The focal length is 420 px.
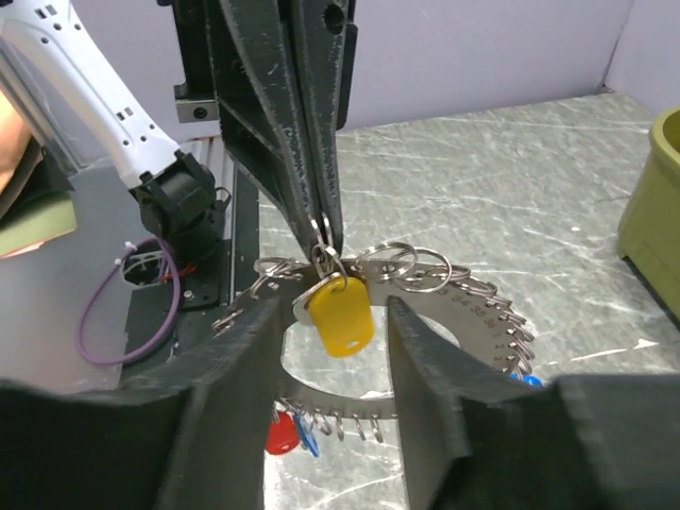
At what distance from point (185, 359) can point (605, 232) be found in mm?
607

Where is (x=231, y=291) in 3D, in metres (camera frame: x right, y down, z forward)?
(-0.151, 0.050, 0.541)

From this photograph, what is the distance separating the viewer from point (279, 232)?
1.987 ft

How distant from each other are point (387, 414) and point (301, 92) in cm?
13.7

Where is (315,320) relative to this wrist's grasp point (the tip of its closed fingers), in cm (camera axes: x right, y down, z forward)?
(-0.7, 0.6, 0.3)

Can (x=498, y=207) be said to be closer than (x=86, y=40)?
No

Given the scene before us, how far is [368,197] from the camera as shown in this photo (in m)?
0.64

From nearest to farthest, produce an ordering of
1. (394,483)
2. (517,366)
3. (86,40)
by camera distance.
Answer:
(517,366), (394,483), (86,40)

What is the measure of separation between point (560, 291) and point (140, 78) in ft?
2.36

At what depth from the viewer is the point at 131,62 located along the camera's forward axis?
675mm

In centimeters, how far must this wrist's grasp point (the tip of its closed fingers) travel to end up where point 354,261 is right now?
1.7

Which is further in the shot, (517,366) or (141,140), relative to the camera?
(141,140)

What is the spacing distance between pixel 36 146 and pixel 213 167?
0.31m

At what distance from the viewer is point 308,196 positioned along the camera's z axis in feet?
0.47

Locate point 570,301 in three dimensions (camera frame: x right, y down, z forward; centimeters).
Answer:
(26.3, 5.7, 49.1)

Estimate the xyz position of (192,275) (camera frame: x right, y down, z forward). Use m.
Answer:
(-0.204, 0.030, 0.548)

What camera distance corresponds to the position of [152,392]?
6.6 cm

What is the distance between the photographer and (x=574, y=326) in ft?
1.53

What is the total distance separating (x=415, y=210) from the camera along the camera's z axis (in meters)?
0.61

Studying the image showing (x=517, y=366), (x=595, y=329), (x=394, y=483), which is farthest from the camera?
(x=595, y=329)

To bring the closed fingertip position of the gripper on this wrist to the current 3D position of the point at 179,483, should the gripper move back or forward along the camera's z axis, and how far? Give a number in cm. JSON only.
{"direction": "back", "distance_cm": 8.6}

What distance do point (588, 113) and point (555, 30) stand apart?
0.16 metres

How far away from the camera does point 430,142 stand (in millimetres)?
726

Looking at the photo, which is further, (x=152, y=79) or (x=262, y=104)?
(x=152, y=79)

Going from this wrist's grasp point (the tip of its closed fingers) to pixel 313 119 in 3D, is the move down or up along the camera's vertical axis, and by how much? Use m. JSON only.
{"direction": "up", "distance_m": 0.064}

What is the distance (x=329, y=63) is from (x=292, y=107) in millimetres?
21

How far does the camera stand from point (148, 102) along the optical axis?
28.61 inches
